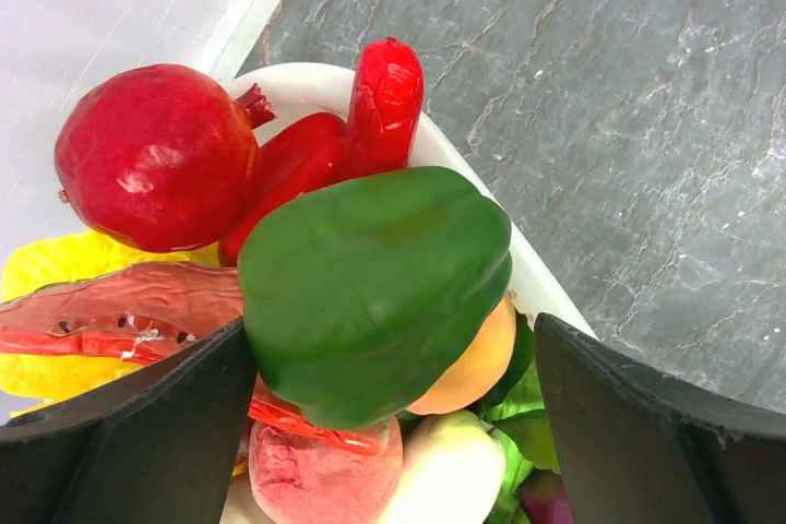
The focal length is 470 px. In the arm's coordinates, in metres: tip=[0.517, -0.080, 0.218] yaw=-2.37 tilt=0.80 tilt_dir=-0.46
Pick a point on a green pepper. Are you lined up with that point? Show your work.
Green pepper: pixel (376, 266)
Going straight down, the gripper lands at: (395, 322)
Error right in the picture ≈ 0.000 m
Error up in the picture ≈ 0.021 m
Picture right, in the arm's axes = (cos(yaw), sin(yaw)) = (cos(-2.37), sin(-2.37)) = (-0.717, -0.697)
Picture up, in the arm's axes = (-sin(yaw), cos(yaw)) = (0.697, -0.717)
Move = error right * picture right + error up * picture up = 0.000 * (-0.717, -0.697) + 0.021 * (0.697, -0.717) = (0.015, -0.015) m
New position = tip + move = (0.517, -0.080) + (0.015, -0.015) = (0.532, -0.095) m
Distance to move = sqrt(0.015^2 + (-0.015)^2) = 0.021 m
Lined up (within 0.02 m)? 0.021 >= 0.02, so no
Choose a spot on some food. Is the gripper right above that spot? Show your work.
Food: pixel (321, 485)
Going straight down, the gripper lands at: (395, 322)
Error right in the picture ≈ -0.038 m
Error up in the picture ≈ -0.075 m
Picture right, in the arm's axes = (cos(yaw), sin(yaw)) = (cos(-2.37), sin(-2.37)) = (-0.717, -0.697)
Picture up, in the arm's axes = (-sin(yaw), cos(yaw)) = (0.697, -0.717)
Move = error right * picture right + error up * picture up = -0.038 * (-0.717, -0.697) + (-0.075) * (0.697, -0.717) = (-0.025, 0.080) m
New position = tip + move = (0.517, -0.080) + (-0.025, 0.080) = (0.492, 0.000) m
Distance to move = sqrt((-0.025)^2 + 0.080^2) = 0.084 m
Lined up (within 0.02 m)? 0.084 >= 0.02, so no
